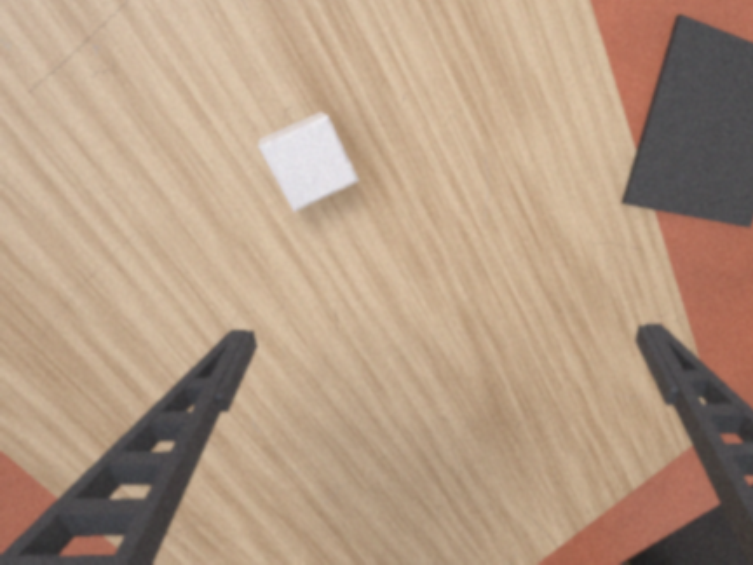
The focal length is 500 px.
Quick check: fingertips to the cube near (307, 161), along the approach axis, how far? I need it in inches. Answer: Still 4.1 in.
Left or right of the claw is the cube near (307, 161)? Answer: It's left for the cube near (307, 161).
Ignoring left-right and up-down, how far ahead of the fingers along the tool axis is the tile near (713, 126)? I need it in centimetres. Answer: 20.6 cm or so.
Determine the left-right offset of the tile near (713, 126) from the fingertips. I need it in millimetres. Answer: That's 162 mm to the right.
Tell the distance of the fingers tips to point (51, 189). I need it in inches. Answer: My estimate: 7.3 in.
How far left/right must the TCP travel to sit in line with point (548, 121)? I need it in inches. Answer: Just about 2.2 in to the right.
